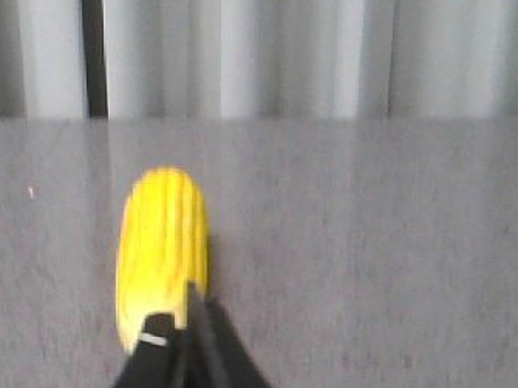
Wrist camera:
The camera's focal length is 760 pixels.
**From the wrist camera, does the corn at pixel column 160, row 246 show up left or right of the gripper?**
Left.

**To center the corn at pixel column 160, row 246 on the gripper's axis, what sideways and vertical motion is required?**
Left by 0.012 m, down by 0.105 m.

